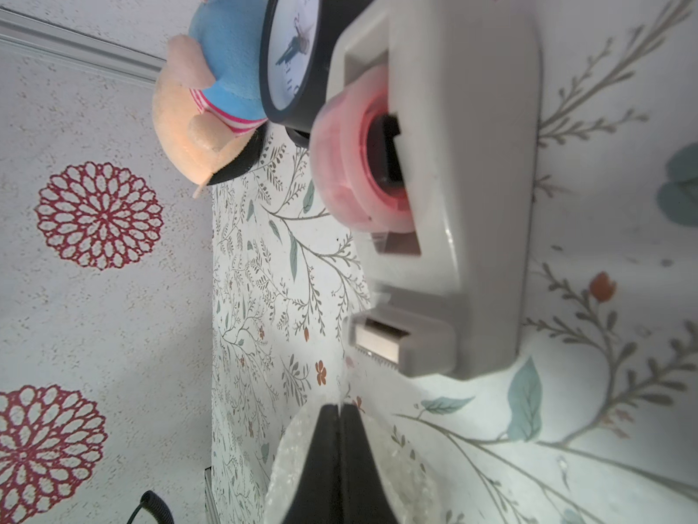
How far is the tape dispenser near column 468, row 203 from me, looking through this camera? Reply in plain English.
The tape dispenser near column 468, row 203 sits about 3.3 in away.

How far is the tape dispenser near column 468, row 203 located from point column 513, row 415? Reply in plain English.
2.9 in or so.

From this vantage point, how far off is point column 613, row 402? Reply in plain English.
Roughly 3.4 in from the viewpoint.

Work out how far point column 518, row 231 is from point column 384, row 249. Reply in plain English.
They're about 1.7 in apart.

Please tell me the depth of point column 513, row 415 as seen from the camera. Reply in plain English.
4.2 in, roughly.

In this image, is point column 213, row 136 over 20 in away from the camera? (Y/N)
N

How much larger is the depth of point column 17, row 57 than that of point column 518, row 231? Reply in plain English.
About 12.3 in further away.

